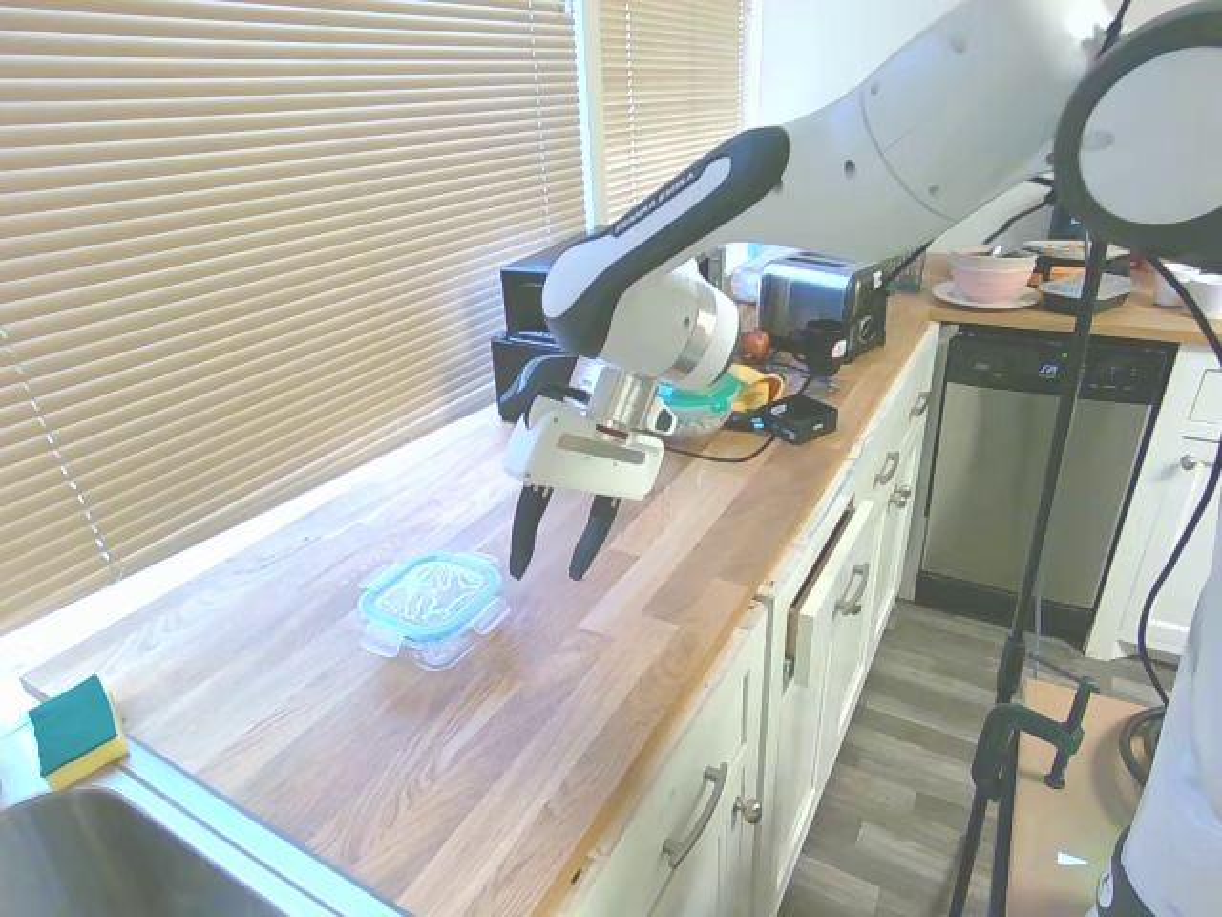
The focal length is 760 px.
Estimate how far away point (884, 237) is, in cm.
48.4
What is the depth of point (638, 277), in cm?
56.7
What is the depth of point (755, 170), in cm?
48.3
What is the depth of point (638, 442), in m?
0.789
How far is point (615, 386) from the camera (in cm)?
72.3
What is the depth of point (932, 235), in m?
0.484
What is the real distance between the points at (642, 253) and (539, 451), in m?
0.223
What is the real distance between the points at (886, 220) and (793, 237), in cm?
6.0
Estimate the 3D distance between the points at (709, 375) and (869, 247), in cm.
19.8
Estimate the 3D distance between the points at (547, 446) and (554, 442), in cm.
1.0
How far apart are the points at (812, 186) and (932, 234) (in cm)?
8.3
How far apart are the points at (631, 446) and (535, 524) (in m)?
0.136
